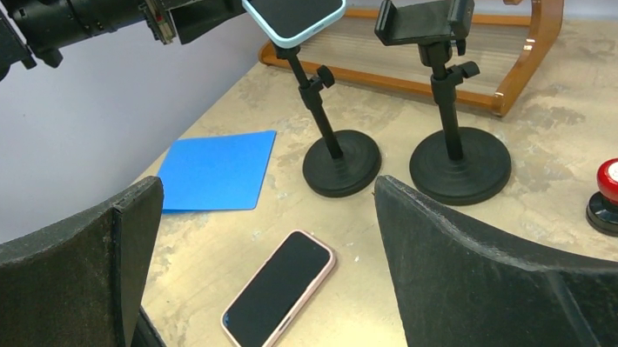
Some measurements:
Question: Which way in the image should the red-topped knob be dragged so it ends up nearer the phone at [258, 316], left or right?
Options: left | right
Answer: left

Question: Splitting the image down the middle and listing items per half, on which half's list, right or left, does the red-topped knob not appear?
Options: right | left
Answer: left

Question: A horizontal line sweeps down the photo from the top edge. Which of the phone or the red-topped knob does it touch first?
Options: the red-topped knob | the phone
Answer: the red-topped knob

